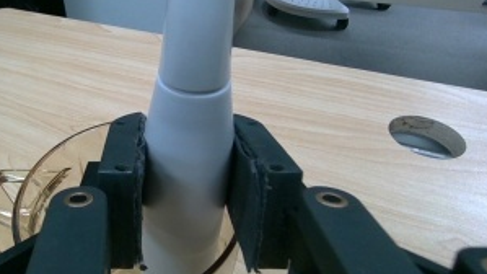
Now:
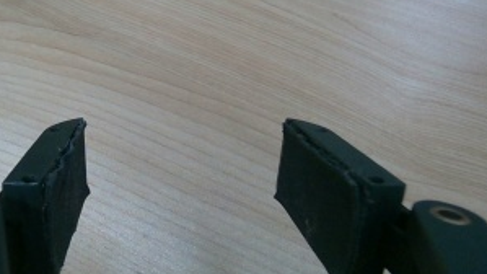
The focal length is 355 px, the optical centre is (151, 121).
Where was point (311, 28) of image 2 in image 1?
out of view
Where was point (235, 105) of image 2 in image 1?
out of view
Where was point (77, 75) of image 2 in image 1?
out of view
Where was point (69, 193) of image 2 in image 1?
on the gripper
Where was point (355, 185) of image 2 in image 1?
on the gripper
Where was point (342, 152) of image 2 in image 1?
on the gripper
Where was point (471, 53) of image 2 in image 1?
out of view
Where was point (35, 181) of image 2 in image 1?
on the gripper
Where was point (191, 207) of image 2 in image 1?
out of view
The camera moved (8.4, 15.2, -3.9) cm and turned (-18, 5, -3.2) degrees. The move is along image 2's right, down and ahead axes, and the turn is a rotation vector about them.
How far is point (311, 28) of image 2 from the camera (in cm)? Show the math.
Match in image 1: out of view, so can't triangulate
Depth by eye ≈ 21.5 cm
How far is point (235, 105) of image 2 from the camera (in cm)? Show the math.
Match in image 1: out of view, so can't triangulate
Depth by eye ≈ 18.2 cm
